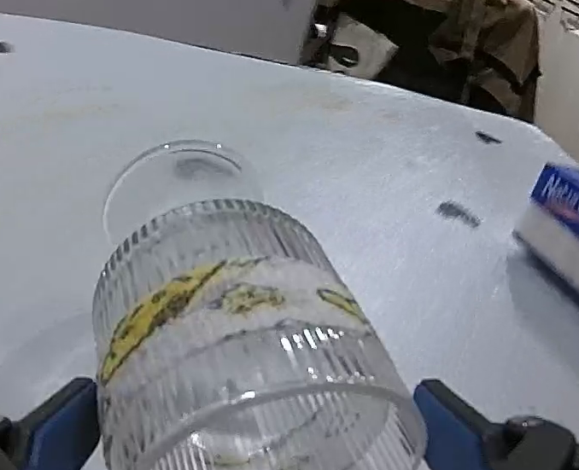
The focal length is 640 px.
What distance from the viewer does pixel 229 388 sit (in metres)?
0.10

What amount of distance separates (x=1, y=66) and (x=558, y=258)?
37.8 cm

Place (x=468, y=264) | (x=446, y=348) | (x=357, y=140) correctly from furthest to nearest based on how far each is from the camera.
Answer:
(x=357, y=140)
(x=468, y=264)
(x=446, y=348)

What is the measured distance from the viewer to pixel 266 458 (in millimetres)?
125

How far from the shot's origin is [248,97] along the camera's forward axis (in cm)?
46.5

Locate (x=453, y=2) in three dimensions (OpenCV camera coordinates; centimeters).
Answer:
(30.9, -43.6, 111.3)

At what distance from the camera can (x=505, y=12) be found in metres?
1.14

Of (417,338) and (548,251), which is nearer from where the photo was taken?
(417,338)

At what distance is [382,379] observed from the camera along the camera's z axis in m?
0.11

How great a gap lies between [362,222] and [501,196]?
0.14 meters

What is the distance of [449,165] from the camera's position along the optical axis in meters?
0.46

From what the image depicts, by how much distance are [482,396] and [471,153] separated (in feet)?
0.97

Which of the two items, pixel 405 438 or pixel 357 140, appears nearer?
pixel 405 438

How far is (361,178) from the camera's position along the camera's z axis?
390 mm

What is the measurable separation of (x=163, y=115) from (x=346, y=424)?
30.7 centimetres

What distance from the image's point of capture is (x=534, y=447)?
8.4cm

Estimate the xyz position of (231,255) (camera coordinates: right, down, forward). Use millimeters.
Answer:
(-12, 4, 129)

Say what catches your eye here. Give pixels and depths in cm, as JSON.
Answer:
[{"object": "cup", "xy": [249, 368], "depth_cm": 10.3}]
